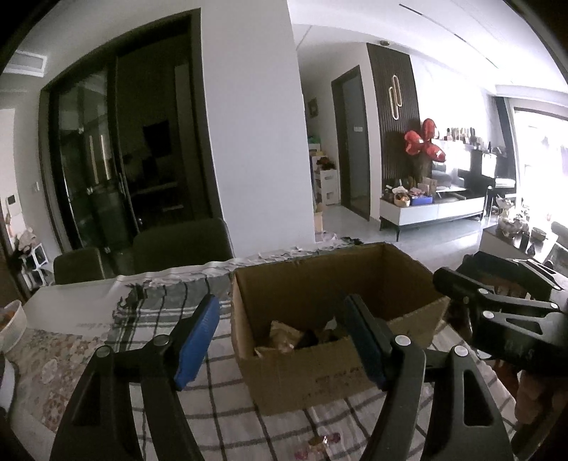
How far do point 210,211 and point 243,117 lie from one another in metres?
0.64

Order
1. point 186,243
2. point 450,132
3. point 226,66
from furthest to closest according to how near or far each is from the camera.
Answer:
point 450,132 > point 226,66 > point 186,243

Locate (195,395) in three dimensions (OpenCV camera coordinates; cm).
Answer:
(-12.8, 23.1, 24.8)

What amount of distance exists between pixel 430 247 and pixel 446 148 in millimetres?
1496

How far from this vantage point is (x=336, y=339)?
298 millimetres

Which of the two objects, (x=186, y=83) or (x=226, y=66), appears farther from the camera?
(x=186, y=83)

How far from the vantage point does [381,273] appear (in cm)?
32.4

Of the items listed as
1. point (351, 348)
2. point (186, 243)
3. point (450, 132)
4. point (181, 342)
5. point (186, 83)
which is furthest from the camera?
point (450, 132)

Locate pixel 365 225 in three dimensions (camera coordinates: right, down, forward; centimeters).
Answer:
(108.0, -20.7, 264.8)

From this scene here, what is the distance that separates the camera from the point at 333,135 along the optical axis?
10.720 ft

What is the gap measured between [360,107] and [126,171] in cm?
276.4

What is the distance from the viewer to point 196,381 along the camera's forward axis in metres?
0.27

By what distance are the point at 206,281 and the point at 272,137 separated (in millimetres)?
1014

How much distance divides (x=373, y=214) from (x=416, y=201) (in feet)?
2.25

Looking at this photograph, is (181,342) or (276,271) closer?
(181,342)

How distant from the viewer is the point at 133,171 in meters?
1.25

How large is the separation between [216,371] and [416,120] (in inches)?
117.44

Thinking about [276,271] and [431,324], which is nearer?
[431,324]

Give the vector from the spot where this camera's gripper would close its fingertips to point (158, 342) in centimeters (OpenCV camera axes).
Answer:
(-4.9, 0.6, -6.0)

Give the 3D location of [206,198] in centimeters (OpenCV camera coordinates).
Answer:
(-49.4, -28.1, 137.2)

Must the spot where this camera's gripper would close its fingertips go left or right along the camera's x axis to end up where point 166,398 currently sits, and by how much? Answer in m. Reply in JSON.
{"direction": "left", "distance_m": 0.035}

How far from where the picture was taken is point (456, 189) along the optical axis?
2345 millimetres

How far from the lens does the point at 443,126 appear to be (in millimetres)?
2058

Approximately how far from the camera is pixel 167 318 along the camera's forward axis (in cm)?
41.2

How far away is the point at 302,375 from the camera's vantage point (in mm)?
175

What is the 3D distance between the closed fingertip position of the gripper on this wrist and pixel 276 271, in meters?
0.16

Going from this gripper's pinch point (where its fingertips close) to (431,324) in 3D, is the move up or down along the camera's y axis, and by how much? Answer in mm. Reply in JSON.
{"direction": "down", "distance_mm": 57}
